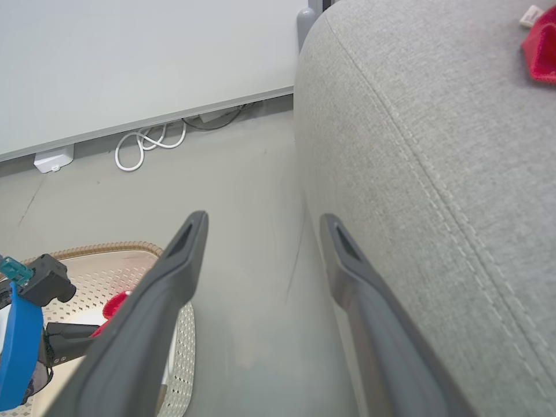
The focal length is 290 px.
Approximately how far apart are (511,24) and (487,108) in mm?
91

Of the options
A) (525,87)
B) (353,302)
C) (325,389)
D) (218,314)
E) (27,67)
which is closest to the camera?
(353,302)

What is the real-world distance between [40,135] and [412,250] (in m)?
0.864

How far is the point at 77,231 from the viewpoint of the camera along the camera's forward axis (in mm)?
598

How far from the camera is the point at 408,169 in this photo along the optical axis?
0.160 m

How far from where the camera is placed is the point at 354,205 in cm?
19.9

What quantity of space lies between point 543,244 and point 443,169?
0.053m

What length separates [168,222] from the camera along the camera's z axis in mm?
586

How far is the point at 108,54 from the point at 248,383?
0.667 metres

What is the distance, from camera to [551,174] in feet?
0.396

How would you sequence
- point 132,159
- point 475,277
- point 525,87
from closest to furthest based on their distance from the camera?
point 475,277 < point 525,87 < point 132,159

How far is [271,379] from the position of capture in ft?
1.298

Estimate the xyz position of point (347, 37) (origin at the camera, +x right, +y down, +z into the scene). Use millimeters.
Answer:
(63, -155, 255)

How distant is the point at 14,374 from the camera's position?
0.200m

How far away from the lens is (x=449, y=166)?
145mm

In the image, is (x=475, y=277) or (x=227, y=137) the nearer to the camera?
(x=475, y=277)

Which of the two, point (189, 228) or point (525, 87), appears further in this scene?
point (525, 87)

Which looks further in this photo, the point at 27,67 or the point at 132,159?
the point at 132,159

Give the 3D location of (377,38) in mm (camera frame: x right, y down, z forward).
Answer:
(81, -139, 228)

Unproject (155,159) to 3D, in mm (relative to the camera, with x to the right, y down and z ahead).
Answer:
(-317, -127, 713)

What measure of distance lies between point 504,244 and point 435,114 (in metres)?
0.083

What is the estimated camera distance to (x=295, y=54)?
2.099 ft

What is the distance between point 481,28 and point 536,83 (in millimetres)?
71
